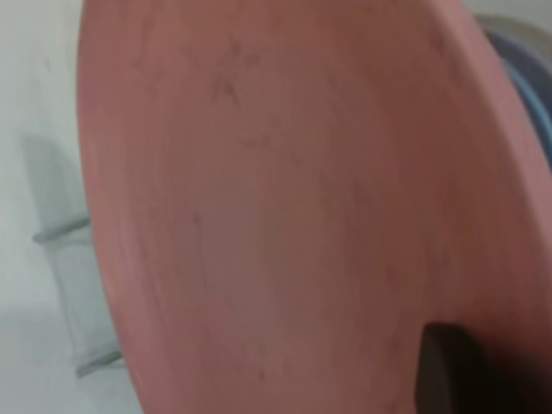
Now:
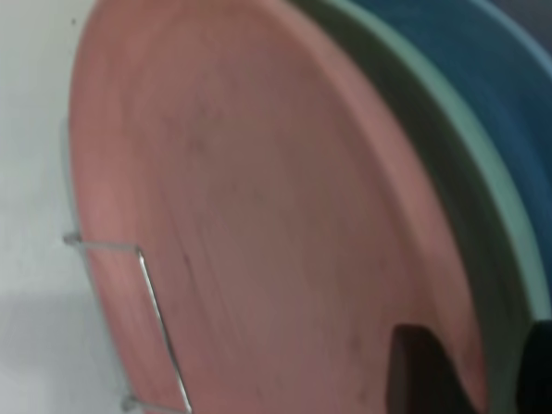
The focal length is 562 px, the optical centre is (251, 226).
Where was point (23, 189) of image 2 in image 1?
[2, 196]
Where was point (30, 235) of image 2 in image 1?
[6, 234]
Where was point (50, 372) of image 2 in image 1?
[20, 347]
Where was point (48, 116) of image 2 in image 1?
[24, 137]
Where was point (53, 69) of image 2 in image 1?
[29, 98]
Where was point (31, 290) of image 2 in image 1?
[7, 279]
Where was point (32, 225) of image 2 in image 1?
[9, 226]
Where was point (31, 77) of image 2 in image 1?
[11, 104]
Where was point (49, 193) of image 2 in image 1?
[23, 200]
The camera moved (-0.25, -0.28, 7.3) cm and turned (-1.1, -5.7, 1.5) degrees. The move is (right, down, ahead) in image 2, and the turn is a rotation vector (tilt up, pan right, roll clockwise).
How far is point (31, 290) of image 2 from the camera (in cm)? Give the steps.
Match in image 1: (7, 279)
Lens distortion: small
Corrected for the turn = (7, 279) rotated by (1.1, 5.7, -1.5) degrees = (72, 272)
Shift in x = 72 - 31 = 41 px
Pixels from centre = 72 - 251 = -179 px
Depth = (focal length · move right - pixels from centre · move ahead) / shift = (562 · (-0.25) - (-179) · 7.3) / 41 = (-140.5 - (-1306.7)) / 41 = 1166.2 / 41 = 28.4 cm
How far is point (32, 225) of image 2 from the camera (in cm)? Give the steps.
Match in image 1: (9, 226)
Lens distortion: small
Corrected for the turn = (9, 226) rotated by (1.1, 5.7, -1.5) degrees = (73, 221)
Shift in x = 73 - 32 = 41 px
Pixels from centre = 73 - 251 = -178 px
Depth = (focal length · move right - pixels from centre · move ahead) / shift = (562 · (-0.25) - (-178) · 7.3) / 41 = (-140.5 - (-1299.4)) / 41 = 1158.9 / 41 = 28.3 cm
